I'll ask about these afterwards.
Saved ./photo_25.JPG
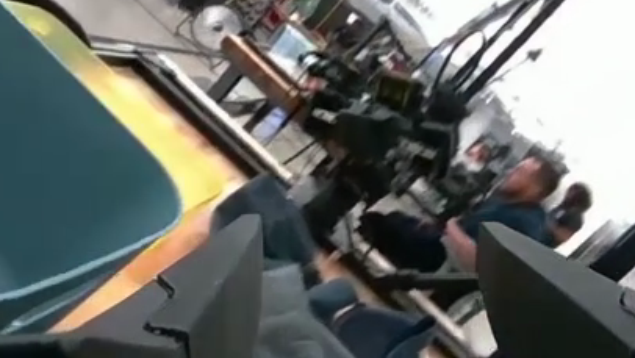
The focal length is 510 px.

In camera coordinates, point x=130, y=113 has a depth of 0.525 m.
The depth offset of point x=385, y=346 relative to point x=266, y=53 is -1.308 m.
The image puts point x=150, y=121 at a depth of 0.531 m.
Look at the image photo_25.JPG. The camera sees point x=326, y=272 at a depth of 0.717 m.
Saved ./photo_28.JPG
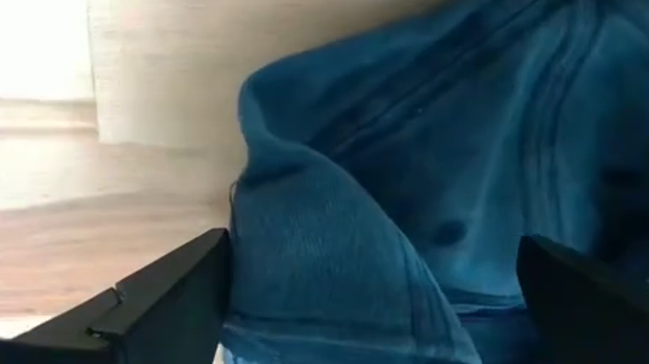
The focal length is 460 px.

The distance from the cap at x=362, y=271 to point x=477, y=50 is 0.069 m.
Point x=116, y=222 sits 0.140 m from the camera.
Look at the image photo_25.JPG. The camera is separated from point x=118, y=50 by 0.743 m.
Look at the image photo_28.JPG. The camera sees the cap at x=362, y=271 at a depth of 0.102 m.
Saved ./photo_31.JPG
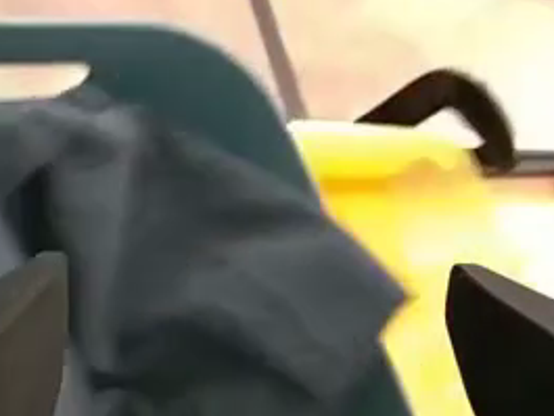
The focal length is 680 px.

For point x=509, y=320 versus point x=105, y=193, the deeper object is point x=105, y=193.
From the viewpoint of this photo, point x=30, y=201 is 0.212 m away.
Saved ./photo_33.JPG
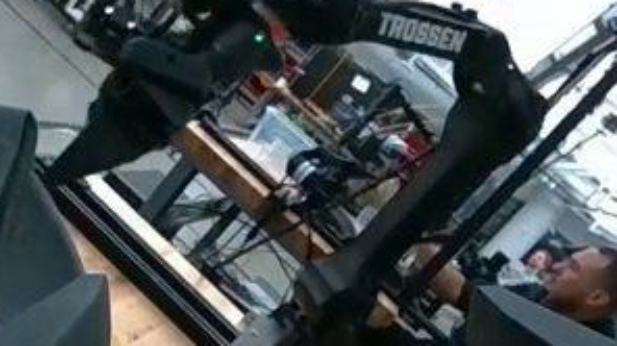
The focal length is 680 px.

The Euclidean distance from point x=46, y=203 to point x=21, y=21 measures 4.831 m.
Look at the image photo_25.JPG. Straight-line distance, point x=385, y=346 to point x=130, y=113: 0.388 m.
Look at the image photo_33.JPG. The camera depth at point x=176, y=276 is 0.810 m.
